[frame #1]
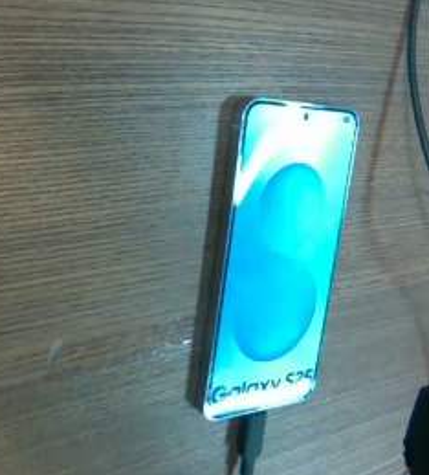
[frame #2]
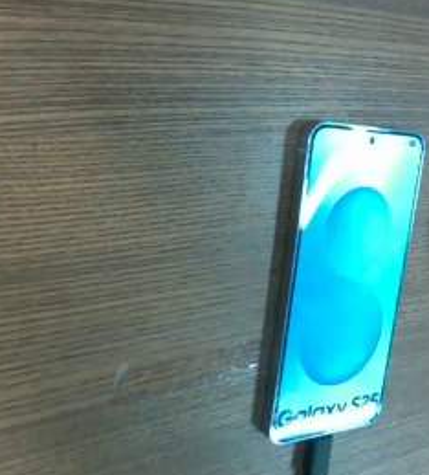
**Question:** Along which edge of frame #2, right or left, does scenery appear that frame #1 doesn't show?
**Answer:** left

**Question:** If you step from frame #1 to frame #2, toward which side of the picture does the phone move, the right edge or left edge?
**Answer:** right edge

